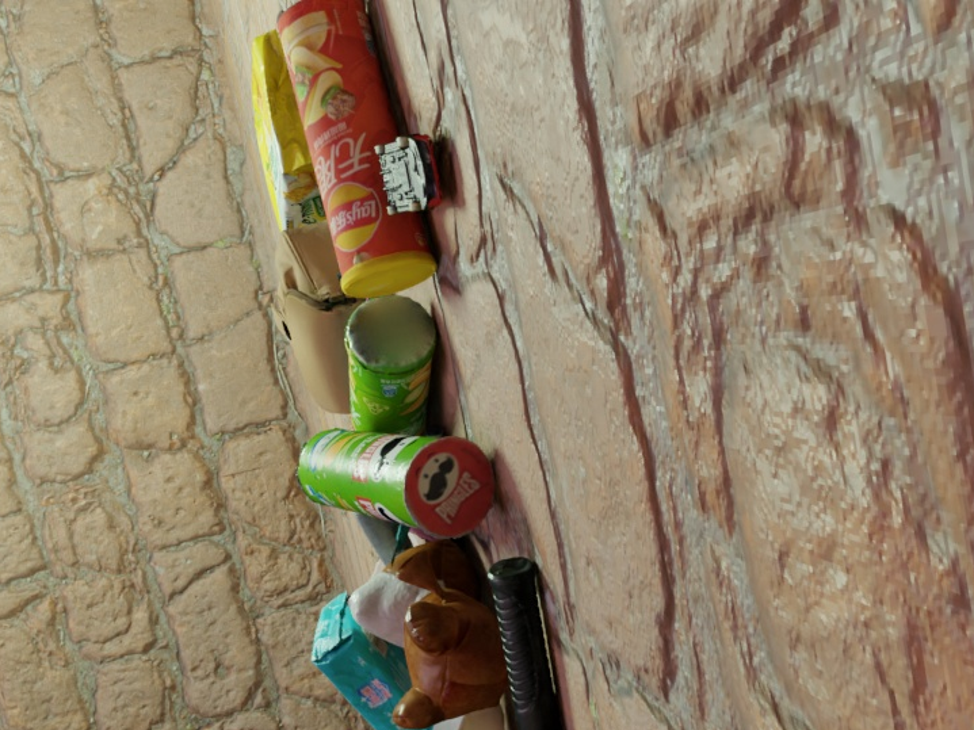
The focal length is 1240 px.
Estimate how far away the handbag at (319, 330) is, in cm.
133.3
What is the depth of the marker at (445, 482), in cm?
107.3
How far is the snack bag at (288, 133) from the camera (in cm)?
136.2
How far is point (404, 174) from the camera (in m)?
0.802
